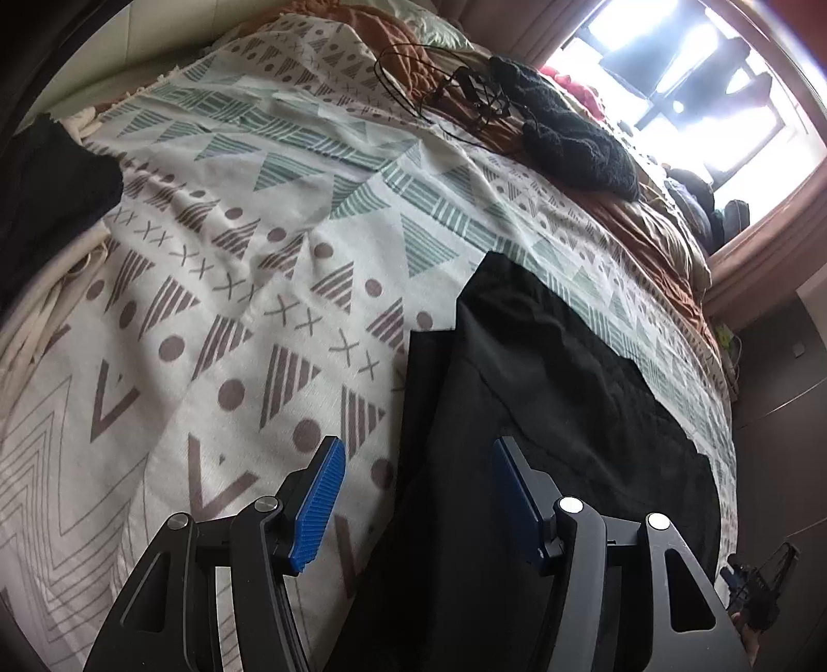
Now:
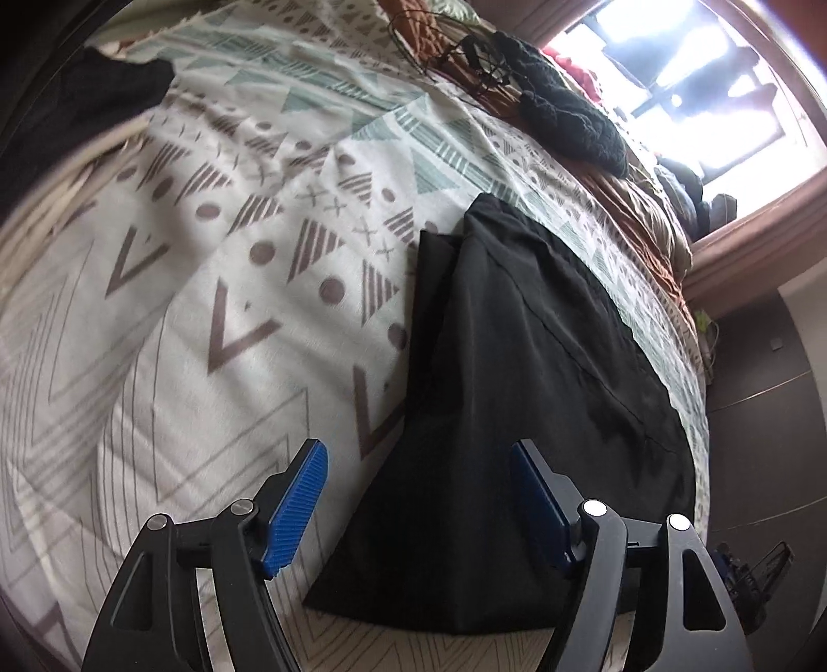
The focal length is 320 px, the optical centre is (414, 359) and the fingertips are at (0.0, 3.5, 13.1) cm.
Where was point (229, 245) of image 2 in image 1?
[195, 392]
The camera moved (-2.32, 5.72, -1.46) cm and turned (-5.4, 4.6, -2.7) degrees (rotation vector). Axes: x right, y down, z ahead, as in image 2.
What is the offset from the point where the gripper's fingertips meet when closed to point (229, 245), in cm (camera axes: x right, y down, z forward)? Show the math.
In image 1: (195, 392)
Lens distortion: too large to triangulate
Depth ≈ 13.7 cm
Right of the camera ≈ -9.5 cm
Down from the camera ≈ -5.9 cm
From the fingertips = (right, down, depth) - fingertips = (-9.5, -5.9, 13.7) - (0.0, 3.5, 13.1) = (-9.5, -9.4, 0.6) cm
Between the fingers? no
